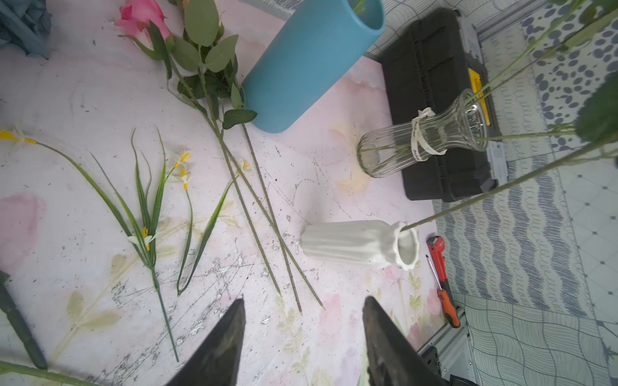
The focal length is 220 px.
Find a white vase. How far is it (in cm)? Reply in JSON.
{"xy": [370, 243], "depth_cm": 25.6}
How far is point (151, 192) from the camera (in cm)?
26.3
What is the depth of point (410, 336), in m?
0.509
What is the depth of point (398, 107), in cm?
58.1
